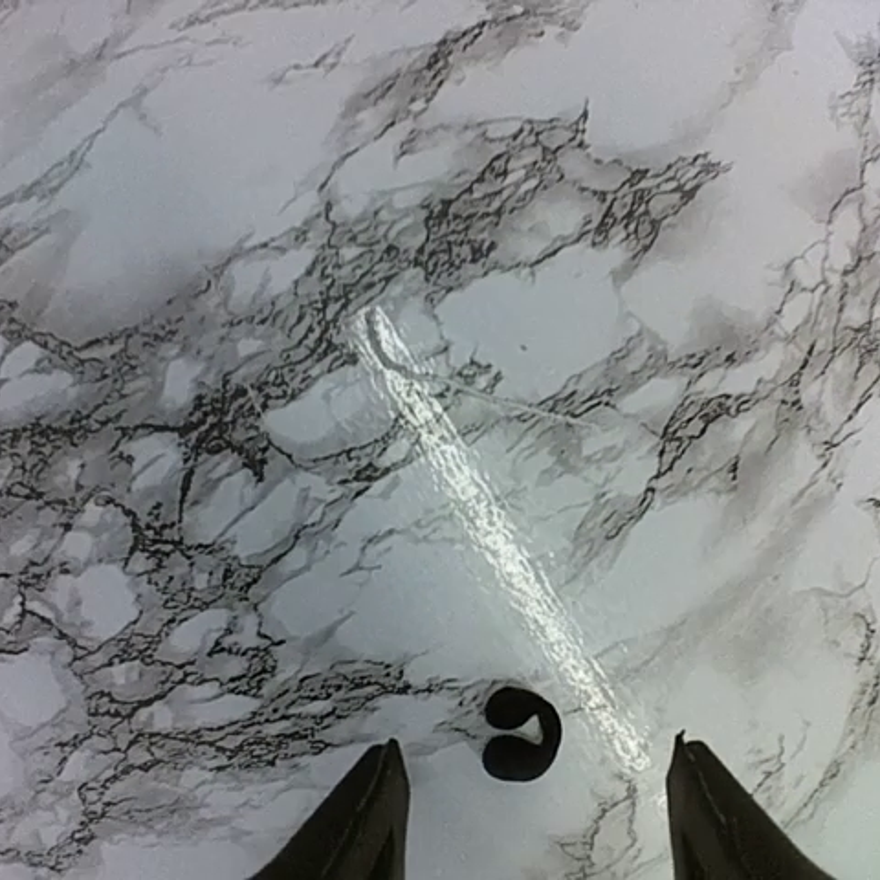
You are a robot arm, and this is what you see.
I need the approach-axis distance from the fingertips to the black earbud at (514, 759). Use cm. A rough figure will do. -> 5
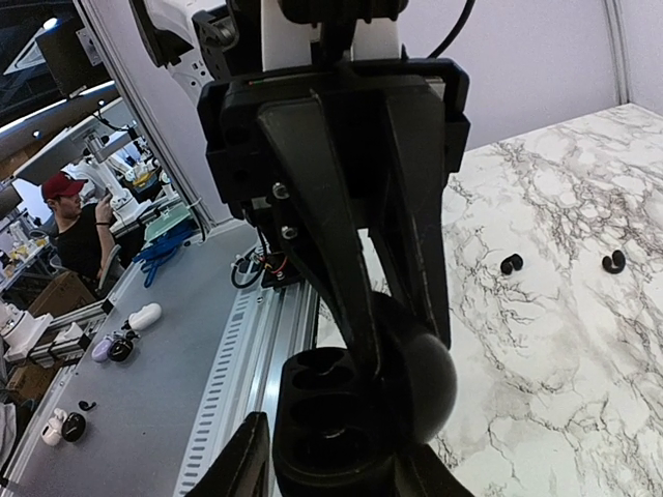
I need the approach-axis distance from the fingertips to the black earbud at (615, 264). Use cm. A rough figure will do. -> 18
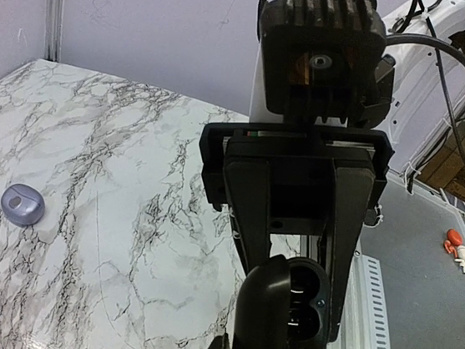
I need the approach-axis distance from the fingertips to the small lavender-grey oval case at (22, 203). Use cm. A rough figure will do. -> 17
